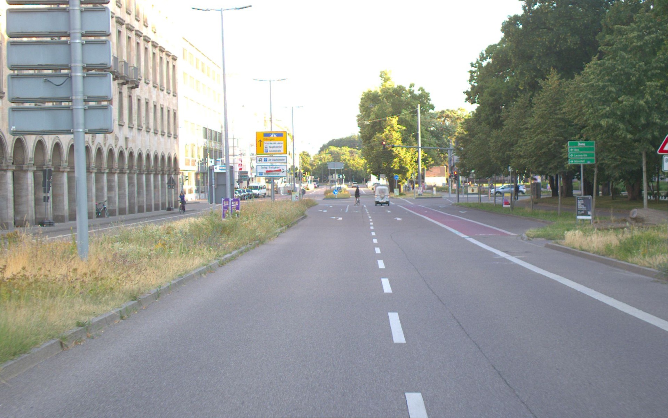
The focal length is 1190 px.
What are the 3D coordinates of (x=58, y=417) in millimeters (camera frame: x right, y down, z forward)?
(-1860, 1439, 8131)

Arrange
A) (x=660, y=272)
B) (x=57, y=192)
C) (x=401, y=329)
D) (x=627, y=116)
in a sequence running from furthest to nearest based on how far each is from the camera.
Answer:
1. (x=57, y=192)
2. (x=627, y=116)
3. (x=660, y=272)
4. (x=401, y=329)

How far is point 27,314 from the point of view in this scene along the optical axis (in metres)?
11.5

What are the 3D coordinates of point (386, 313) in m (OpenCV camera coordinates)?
(0.70, 1.38, 15.25)

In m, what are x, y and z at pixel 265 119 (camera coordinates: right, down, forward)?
(-4.19, -5.38, 76.10)

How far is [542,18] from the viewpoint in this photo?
75.1m

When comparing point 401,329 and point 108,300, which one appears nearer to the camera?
point 401,329

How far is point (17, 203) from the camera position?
5688 cm

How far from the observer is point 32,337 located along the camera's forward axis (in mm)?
10561

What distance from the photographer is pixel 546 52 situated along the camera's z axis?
72.5 metres

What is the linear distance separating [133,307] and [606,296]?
7445mm

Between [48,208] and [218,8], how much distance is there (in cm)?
2291

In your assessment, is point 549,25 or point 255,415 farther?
point 549,25

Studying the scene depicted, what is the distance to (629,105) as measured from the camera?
41719 mm

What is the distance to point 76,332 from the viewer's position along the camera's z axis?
38.5 feet

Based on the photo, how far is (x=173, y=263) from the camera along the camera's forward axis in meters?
20.9

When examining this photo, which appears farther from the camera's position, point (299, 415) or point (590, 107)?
point (590, 107)

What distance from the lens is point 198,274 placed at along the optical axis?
20058 millimetres

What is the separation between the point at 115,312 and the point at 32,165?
159ft

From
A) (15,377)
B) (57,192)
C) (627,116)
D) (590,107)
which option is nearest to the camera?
(15,377)

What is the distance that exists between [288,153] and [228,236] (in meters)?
48.7

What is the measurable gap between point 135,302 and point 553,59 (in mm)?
60561

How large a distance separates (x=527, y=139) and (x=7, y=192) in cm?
3083
